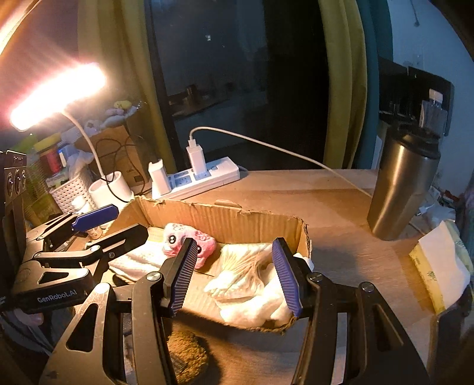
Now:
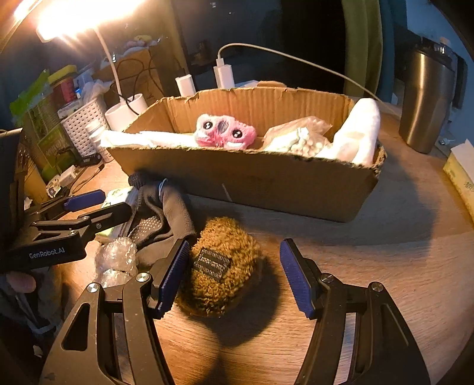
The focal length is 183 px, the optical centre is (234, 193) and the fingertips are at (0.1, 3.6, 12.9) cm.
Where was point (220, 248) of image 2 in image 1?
[180, 355]
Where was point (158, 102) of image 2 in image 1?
[132, 201]
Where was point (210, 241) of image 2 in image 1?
[174, 349]
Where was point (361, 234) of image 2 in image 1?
[292, 344]
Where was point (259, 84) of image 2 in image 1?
[216, 203]
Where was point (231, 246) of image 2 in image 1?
[187, 356]
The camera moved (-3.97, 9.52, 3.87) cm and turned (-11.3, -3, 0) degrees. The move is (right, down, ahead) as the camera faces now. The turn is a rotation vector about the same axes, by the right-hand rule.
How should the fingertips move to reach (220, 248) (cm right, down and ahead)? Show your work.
Match in image 1: (180, 355)
Lens distortion: too large to triangulate
Depth by eye ~ 10.9 cm
Right of the camera = (x - centre x) * depth / focal length = (220 - 234) * 10.9 / 183 = -0.8 cm
Down from the camera = (y - centre y) * depth / focal length = (248 - 193) * 10.9 / 183 = 3.3 cm
Offset = (right, down, depth) - fingertips = (-0.8, 3.3, 10.9) - (0.1, 3.6, 12.9) = (-0.9, -0.3, -2.0) cm
Between the fingers? yes
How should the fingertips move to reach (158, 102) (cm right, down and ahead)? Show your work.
Match in image 1: (132, 201)
Lens distortion: too large to triangulate
Depth by eye ~ 23.1 cm
Right of the camera ~ -11.2 cm
Down from the camera ~ -13.6 cm
Offset = (right, down, depth) - fingertips = (-11.2, -13.6, 23.1) - (0.1, 3.6, 12.9) = (-11.3, -17.2, 10.2) cm
Between the fingers? no
